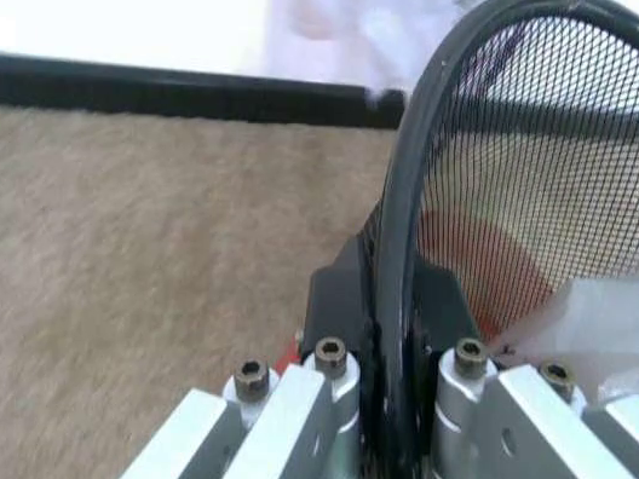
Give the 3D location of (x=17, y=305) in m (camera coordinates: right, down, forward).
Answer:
(-0.253, 0.042, 0.344)

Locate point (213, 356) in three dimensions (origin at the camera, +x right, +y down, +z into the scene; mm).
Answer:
(-100, 83, 376)

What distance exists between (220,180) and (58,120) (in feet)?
0.505

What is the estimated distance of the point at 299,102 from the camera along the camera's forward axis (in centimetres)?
43.7

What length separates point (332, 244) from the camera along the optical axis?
0.445m

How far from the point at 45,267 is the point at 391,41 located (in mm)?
326

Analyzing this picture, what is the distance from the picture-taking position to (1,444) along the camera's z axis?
0.313 metres

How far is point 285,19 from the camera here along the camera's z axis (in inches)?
14.09

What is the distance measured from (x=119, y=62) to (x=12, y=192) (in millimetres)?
128

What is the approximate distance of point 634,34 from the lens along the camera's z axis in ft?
0.552

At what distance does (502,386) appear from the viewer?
0.238 feet

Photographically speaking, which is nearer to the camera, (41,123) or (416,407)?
(416,407)

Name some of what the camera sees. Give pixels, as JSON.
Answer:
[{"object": "black wire-mesh trash bin", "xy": [563, 174]}]

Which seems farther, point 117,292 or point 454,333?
point 117,292

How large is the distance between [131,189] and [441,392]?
38.2 cm

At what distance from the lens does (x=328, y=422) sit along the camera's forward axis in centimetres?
8.1

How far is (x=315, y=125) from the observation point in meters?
0.476

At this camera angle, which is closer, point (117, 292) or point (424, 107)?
point (424, 107)
